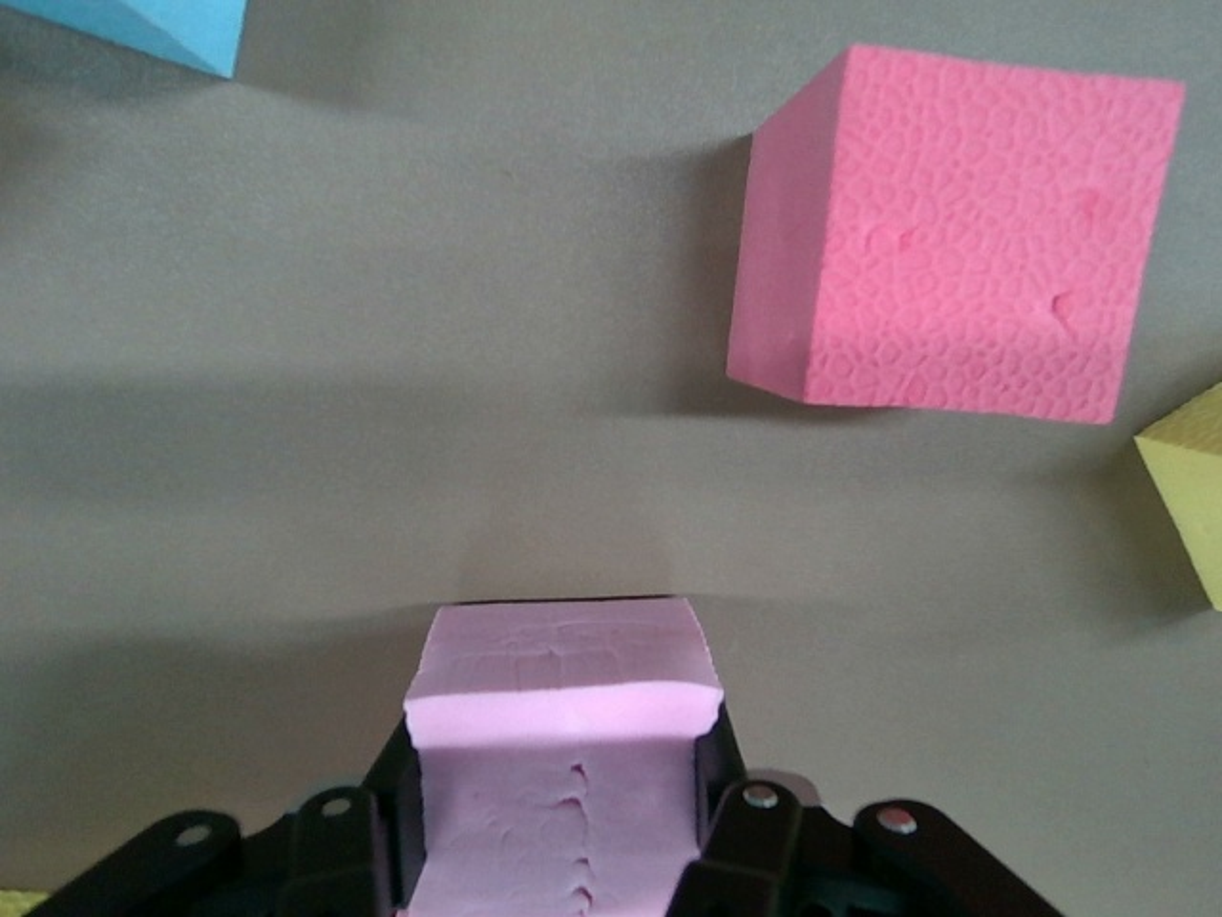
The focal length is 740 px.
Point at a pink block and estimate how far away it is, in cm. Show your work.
Pixel: (948, 218)
Edges: (934, 407), (974, 62)
Span in pixels = √((974 - 934)² + (407 - 62)²) = 347 px
True span ≈ 5.7 cm
Distance from the camera = focal length · true span / span in pixels = 740 · 5.7 / 347 = 12.2 cm
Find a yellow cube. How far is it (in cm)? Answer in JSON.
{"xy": [1180, 447], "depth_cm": 18.5}
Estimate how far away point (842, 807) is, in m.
0.216
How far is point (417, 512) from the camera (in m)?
0.187
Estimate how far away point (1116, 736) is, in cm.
22.0
